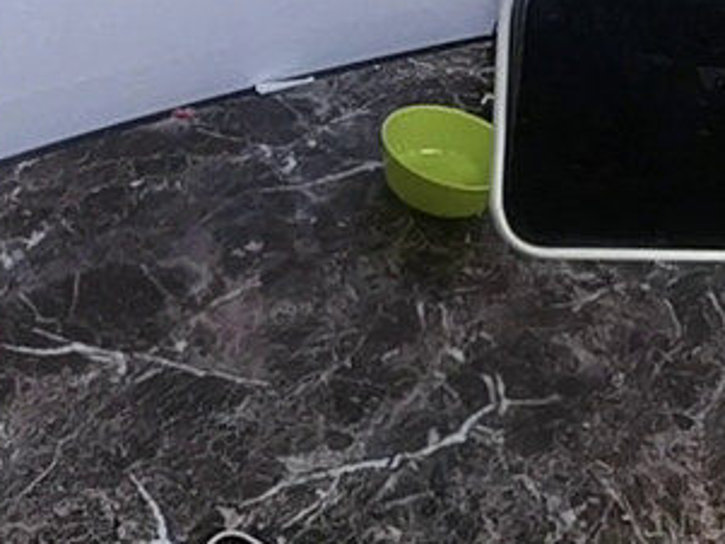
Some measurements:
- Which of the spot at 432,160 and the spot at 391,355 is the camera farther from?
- The spot at 432,160
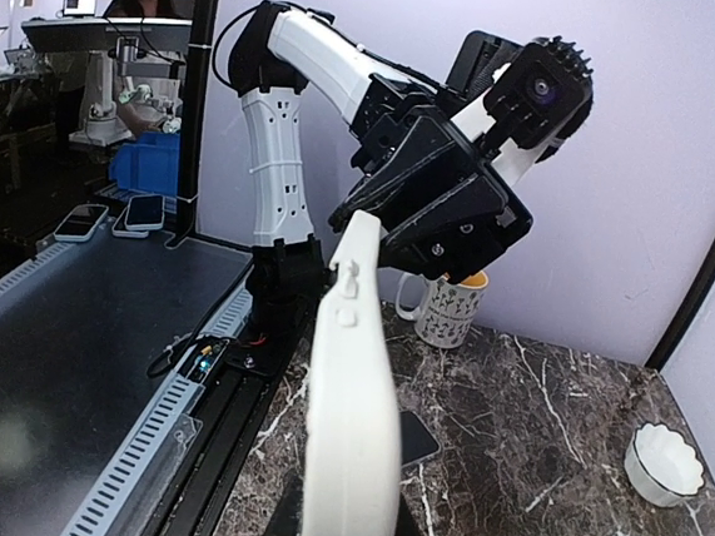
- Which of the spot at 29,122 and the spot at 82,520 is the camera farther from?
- The spot at 29,122
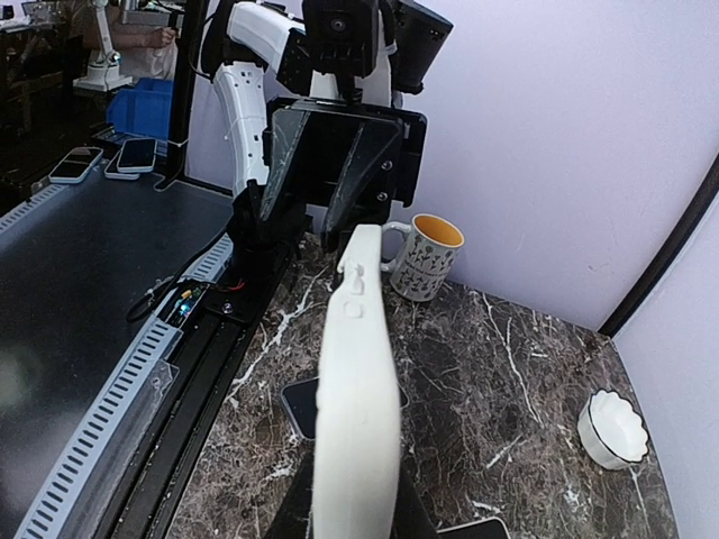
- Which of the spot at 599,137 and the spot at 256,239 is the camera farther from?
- The spot at 599,137
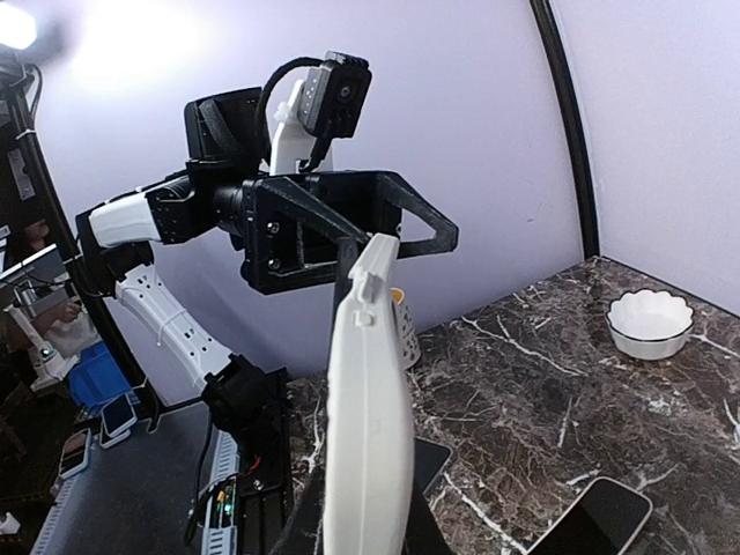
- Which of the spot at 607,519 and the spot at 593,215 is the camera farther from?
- The spot at 593,215
